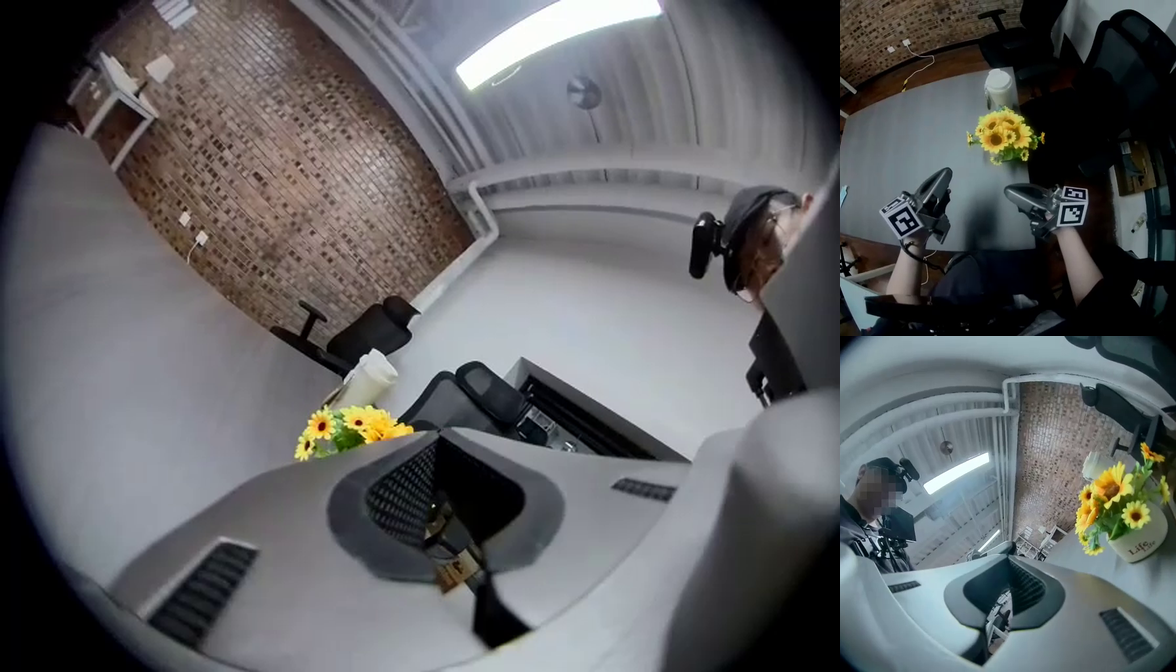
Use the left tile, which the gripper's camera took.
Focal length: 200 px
What's the z-distance of the spot at pixel 251,311 from the camera? No need to be exact. Answer in a sentence.
It's 128cm away.
how far away is the spot at pixel 283,286 from the camera in this shot
No need to be exact. Answer in a sentence.
It's 137cm away.
Which one's nearer, the spot at pixel 375,286 or the spot at pixel 582,316? Answer in a sentence.
Pretty sure it's the spot at pixel 582,316.
How far is the spot at pixel 439,165 from me, looking through this camera? No need to be exact. Answer in a sentence.
I'd say 162cm.
Say the depth of the spot at pixel 280,454. No need to be exact. Tell me briefly.
22cm from the camera.
Depth reading at the spot at pixel 478,346? No need to be exact. Answer in a sentence.
It's roughly 130cm from the lens.
Measure how far the spot at pixel 251,311 and the spot at pixel 439,165 are from each other. No need to be exact. Tell me briefly.
Looks like 217cm.
